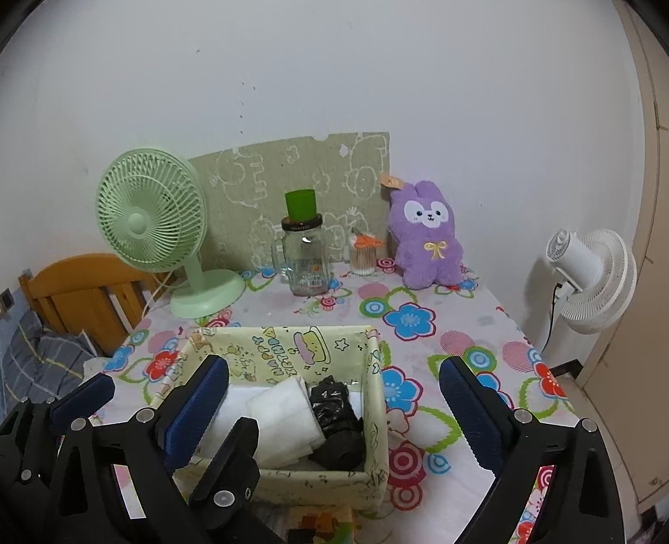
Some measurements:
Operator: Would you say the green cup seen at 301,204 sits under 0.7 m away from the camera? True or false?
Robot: True
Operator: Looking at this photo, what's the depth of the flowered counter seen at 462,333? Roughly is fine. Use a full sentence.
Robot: The flowered counter seen at 462,333 appears at a camera distance of 0.36 m.
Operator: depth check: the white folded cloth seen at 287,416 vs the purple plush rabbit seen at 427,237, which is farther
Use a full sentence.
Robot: Of the white folded cloth seen at 287,416 and the purple plush rabbit seen at 427,237, the more distant from the viewpoint is the purple plush rabbit.
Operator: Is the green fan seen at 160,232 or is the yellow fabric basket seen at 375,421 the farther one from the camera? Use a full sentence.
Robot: Of the pair the green fan seen at 160,232 and the yellow fabric basket seen at 375,421, the one farther out is the green fan.
